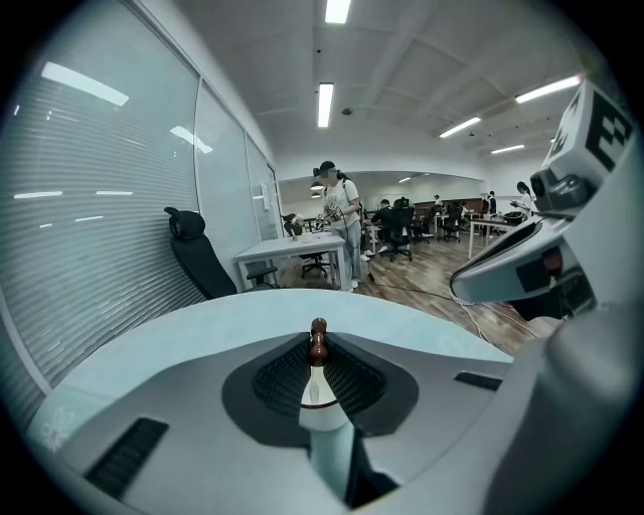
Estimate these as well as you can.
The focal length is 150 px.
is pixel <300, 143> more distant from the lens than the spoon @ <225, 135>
can't see any spoon
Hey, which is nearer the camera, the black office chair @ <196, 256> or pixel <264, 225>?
black office chair @ <196, 256>
